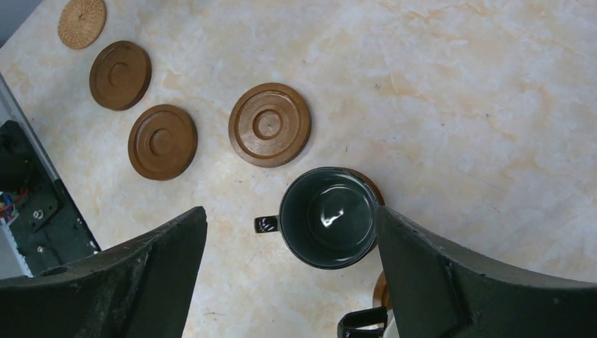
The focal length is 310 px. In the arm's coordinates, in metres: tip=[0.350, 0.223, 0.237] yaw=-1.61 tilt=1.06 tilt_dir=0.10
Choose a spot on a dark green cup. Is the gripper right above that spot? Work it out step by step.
Dark green cup: at (332, 198)
Where the gripper would land: (336, 219)
Offset right in the picture ~ -0.004 m
Offset up in the picture ~ 0.023 m
Picture right, in the arm's axes = (cos(yaw), sin(yaw)) = (cos(-1.61), sin(-1.61)) = (-0.039, -0.999)
Picture up, in the arm's axes = (-sin(yaw), cos(yaw)) = (0.999, -0.039)
Move = offset right * picture right + offset up * picture up = -0.004 * (-0.039, -0.999) + 0.023 * (0.999, -0.039) = (0.023, 0.003) m
Goal = tip + move = (0.350, 0.223) + (0.023, 0.003) = (0.373, 0.226) m
Distance to move = sqrt(0.023**2 + 0.003**2) = 0.023 m
Lined up (within 0.02 m)? 0.023 >= 0.02, so no
